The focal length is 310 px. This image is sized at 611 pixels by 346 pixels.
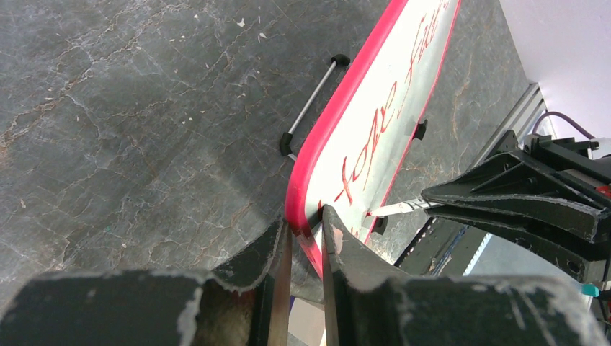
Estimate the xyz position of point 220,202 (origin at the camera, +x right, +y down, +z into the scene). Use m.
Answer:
(-0.086, 0.027, 0.298)

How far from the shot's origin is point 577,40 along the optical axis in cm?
63.8

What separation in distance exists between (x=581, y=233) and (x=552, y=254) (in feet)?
0.098

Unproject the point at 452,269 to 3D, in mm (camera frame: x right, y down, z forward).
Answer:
(226, 152, 491)

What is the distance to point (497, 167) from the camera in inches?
10.41

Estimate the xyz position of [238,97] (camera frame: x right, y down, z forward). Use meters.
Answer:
(-0.073, -0.077, 0.315)

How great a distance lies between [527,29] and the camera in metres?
0.678

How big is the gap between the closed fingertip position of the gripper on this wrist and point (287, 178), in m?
0.193

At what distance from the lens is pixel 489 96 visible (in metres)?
0.602

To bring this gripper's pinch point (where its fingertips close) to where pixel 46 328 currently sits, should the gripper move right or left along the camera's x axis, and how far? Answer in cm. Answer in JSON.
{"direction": "left", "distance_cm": 2.4}

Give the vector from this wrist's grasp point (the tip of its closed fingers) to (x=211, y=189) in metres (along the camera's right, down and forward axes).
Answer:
(-0.091, -0.004, 0.145)

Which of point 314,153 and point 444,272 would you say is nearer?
point 314,153

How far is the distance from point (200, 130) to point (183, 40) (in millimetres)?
85

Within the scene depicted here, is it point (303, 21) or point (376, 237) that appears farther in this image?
point (376, 237)

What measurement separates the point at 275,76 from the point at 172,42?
0.106 m

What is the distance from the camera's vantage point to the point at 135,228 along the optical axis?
0.844 ft

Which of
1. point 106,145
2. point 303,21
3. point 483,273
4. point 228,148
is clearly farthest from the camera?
point 483,273

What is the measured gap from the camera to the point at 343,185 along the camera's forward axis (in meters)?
0.163

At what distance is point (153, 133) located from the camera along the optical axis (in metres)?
0.269

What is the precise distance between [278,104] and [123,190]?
0.563ft

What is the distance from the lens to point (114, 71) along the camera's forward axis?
0.256m

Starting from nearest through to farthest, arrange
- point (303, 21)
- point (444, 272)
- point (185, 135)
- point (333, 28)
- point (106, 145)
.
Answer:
point (106, 145), point (185, 135), point (303, 21), point (333, 28), point (444, 272)

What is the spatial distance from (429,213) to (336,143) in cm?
18.6

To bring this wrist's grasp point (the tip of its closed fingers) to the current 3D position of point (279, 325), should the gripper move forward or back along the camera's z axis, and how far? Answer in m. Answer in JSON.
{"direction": "back", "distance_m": 0.074}

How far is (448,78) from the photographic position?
0.527 m

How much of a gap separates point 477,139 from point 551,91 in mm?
328

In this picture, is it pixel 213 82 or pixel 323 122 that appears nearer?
pixel 323 122
